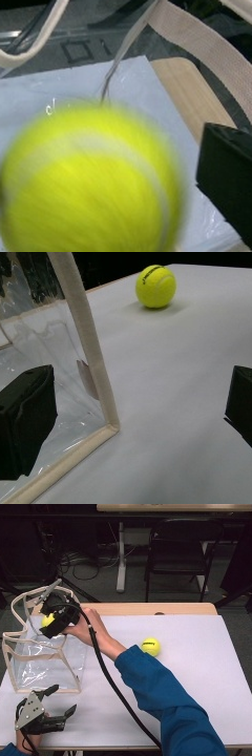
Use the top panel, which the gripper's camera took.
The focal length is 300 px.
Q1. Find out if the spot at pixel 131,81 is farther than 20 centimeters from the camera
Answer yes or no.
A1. Yes.

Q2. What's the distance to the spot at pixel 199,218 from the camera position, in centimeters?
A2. 34.9 centimeters.

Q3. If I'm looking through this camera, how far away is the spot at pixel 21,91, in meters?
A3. Roughly 0.348 meters.

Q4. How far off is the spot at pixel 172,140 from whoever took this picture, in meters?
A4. I'd say 0.389 meters.

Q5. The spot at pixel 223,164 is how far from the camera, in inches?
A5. The camera is 3.6 inches from the spot at pixel 223,164.

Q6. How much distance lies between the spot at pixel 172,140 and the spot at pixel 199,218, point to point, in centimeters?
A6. Close to 9.6 centimeters.

